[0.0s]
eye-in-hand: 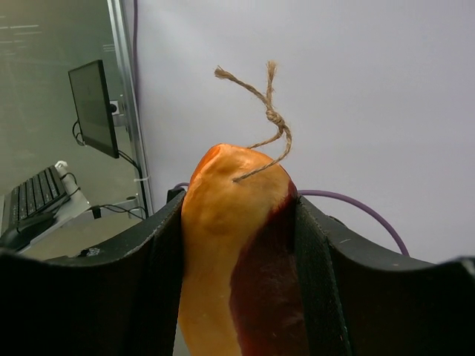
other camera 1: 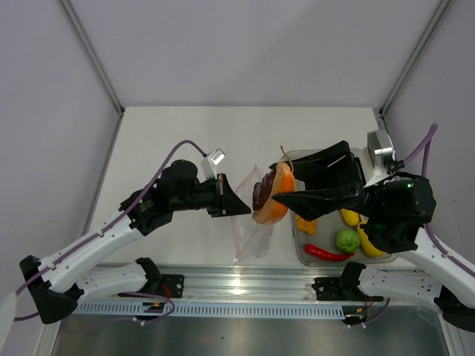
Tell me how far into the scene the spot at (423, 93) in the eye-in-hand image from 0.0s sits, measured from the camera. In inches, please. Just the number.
28.8
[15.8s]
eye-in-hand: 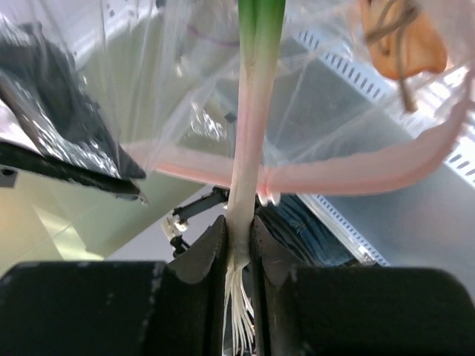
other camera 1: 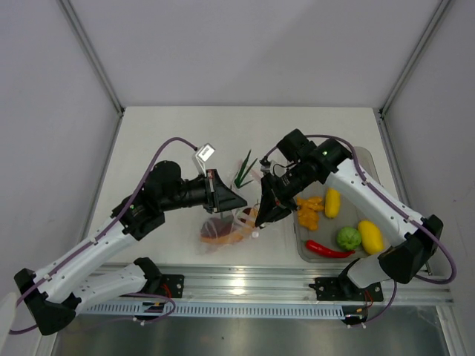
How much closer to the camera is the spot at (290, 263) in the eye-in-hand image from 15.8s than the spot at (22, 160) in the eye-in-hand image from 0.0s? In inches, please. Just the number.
53.8
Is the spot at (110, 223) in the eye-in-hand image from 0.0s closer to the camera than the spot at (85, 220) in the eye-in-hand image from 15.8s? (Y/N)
Y
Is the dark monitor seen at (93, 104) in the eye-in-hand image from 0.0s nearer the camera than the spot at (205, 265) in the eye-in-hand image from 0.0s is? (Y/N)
N
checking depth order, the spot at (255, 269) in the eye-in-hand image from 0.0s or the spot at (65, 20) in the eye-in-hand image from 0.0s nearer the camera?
spot at (255, 269) in the eye-in-hand image from 0.0s
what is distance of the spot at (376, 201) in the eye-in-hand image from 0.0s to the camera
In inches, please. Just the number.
32.6
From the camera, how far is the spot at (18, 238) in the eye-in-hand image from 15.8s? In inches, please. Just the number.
65.9
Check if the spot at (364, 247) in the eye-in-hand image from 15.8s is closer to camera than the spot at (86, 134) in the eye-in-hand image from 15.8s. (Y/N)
N
